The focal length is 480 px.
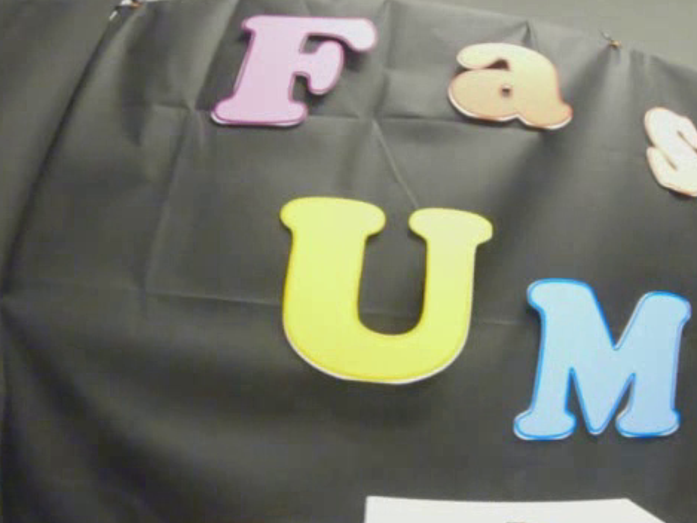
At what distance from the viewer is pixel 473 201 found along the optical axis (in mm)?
828

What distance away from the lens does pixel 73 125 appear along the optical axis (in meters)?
0.807

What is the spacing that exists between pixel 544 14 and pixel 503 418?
2.255 metres

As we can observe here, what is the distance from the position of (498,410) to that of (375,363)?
0.226 meters

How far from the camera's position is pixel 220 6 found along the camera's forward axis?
932mm

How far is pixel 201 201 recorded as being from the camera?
795 mm

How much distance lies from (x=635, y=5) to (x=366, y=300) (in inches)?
86.58

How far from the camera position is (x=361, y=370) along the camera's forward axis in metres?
0.717

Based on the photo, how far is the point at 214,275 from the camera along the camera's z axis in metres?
0.756

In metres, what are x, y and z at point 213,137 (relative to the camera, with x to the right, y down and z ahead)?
(-0.252, -0.267, 0.839)

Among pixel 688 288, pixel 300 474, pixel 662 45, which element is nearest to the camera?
pixel 300 474

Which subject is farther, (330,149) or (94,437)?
(330,149)

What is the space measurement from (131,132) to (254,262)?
40.1cm

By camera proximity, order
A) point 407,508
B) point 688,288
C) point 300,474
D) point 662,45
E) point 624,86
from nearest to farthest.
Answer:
1. point 407,508
2. point 300,474
3. point 688,288
4. point 624,86
5. point 662,45

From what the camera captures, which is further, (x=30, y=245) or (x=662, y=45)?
(x=662, y=45)

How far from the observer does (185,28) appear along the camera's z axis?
0.912m

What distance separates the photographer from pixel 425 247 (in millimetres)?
798

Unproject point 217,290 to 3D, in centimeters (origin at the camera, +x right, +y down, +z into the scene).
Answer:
(-21.2, 4.9, 74.8)

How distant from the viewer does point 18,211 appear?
2.364ft

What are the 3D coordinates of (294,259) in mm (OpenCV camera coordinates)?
(-87, -5, 769)

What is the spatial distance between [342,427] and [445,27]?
970 mm

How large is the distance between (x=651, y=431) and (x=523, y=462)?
0.274 metres

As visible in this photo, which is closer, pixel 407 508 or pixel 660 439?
pixel 407 508
